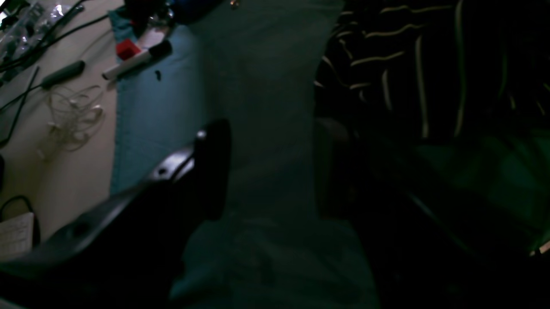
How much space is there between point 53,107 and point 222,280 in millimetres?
532

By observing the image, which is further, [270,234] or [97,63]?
[97,63]

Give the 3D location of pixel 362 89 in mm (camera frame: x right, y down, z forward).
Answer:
(91, -74, 255)

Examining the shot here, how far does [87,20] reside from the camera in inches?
23.91

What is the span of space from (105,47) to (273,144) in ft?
1.642

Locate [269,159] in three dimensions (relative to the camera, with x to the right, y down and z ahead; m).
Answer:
(-0.013, 0.002, 0.289)

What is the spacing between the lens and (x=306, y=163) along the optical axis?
273mm

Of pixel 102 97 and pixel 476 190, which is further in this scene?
pixel 102 97

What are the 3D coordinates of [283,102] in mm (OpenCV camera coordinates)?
(5, -74, 317)

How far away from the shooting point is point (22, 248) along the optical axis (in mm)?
329

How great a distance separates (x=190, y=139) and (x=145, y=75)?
19.8 cm

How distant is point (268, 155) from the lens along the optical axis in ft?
0.955

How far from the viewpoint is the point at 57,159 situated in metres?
0.409

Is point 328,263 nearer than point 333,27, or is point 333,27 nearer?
point 328,263

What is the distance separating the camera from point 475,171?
0.717ft

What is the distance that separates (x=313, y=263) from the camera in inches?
9.05

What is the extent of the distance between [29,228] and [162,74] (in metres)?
0.312

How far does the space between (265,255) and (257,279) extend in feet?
0.079

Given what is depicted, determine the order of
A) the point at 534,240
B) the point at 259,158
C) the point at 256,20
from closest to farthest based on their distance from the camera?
the point at 534,240, the point at 259,158, the point at 256,20

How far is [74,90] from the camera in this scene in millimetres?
485

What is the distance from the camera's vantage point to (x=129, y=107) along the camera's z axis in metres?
0.409

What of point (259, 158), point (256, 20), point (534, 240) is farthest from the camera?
point (256, 20)

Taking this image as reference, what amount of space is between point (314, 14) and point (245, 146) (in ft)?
0.798
